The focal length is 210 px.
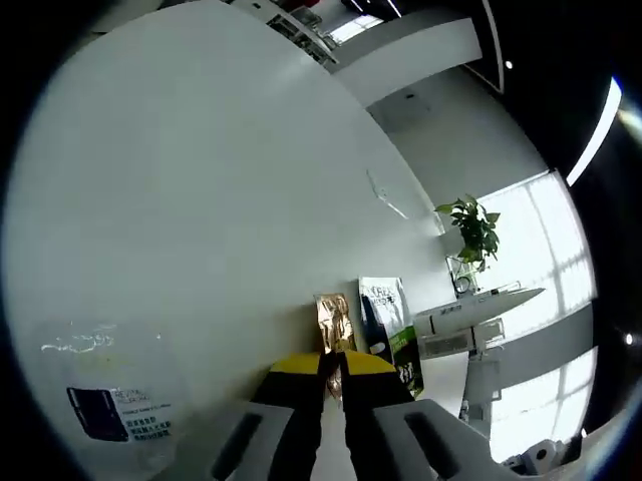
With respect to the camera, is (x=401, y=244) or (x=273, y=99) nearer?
(x=273, y=99)

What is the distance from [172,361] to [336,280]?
13.4 centimetres

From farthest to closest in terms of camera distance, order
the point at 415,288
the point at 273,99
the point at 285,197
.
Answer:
the point at 415,288 → the point at 273,99 → the point at 285,197

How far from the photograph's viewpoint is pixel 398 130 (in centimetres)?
249.8

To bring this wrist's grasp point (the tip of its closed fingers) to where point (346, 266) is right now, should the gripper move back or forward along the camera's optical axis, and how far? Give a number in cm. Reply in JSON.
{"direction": "forward", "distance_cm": 6.8}

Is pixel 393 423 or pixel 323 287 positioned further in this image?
pixel 323 287

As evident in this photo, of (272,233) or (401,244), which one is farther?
(401,244)

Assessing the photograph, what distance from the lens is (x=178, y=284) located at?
77mm

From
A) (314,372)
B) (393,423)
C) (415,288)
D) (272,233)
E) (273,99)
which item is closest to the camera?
(393,423)

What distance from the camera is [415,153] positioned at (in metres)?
2.375

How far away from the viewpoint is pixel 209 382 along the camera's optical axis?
0.232 ft

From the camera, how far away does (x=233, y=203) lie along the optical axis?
0.382 feet

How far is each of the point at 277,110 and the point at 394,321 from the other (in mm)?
264

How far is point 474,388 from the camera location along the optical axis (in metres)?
1.237

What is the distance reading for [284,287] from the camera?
12.8 centimetres

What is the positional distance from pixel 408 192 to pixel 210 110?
637mm

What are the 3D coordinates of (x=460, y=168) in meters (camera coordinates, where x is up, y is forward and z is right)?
(1.027, 2.060, 1.565)

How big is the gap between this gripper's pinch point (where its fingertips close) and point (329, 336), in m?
0.011

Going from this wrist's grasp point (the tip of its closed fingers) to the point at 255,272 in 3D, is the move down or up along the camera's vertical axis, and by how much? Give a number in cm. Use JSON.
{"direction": "up", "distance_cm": 4.0}

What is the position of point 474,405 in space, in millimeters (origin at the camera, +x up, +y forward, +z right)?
(-1282, 1128, 1218)

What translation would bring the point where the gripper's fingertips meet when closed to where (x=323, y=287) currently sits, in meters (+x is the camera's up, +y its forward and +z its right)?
(0.026, 0.033, -0.003)

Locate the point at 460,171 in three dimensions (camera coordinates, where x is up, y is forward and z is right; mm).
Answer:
(987, 2062, 1558)

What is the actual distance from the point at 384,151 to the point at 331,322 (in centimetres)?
61.5

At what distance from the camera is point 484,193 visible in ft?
6.286

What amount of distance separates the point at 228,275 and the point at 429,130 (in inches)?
119.56

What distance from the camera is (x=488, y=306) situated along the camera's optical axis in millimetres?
183

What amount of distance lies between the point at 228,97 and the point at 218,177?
0.326 feet
